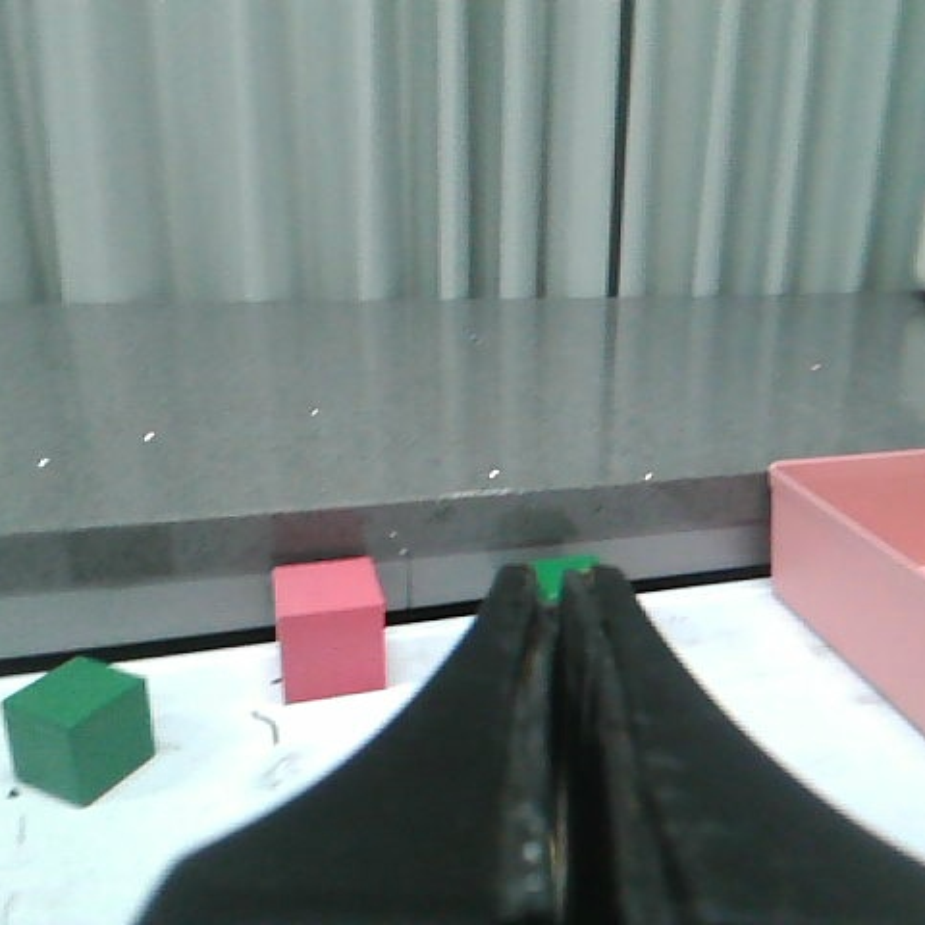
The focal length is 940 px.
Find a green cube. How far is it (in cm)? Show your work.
Position in the image: (78, 723)
Endpoints: (48, 675), (113, 784)
Size in pixels = sqrt((113 - 48)**2 + (784 - 675)**2) = 127 px
True size ~ 6.4 cm
Depth = focal length * true size / size in pixels = 940 * 6.4 / 127 = 47.4 cm
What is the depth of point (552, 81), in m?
1.19
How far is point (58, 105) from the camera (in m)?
1.01
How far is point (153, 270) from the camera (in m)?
1.12
